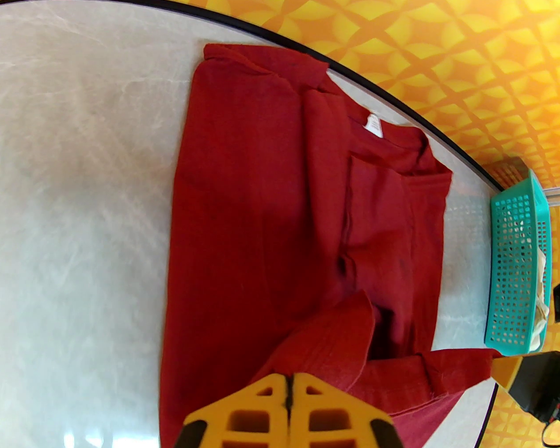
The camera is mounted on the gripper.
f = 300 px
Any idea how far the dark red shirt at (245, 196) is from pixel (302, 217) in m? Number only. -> 0.048
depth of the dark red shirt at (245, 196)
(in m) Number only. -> 0.203
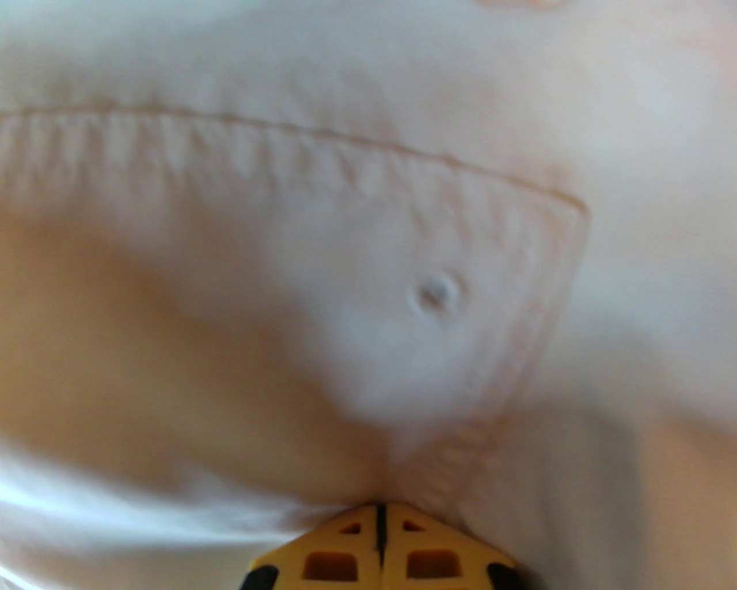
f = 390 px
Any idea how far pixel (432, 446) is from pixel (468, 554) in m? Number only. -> 0.026
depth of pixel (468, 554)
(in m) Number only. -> 0.064
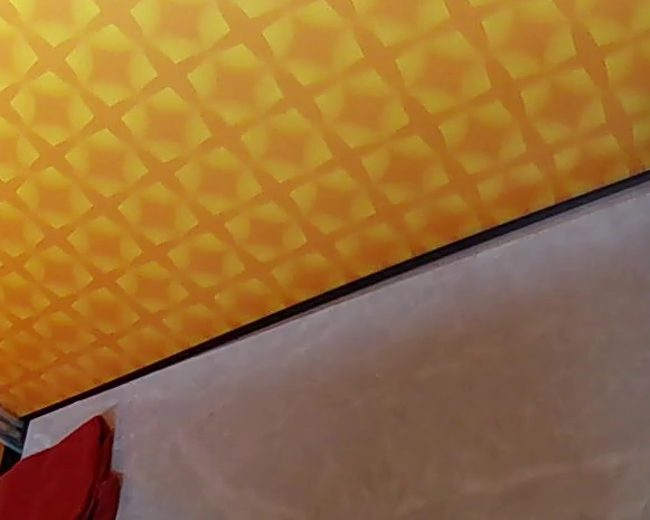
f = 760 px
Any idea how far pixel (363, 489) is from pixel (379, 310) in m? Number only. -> 0.177
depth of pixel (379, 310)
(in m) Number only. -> 0.701
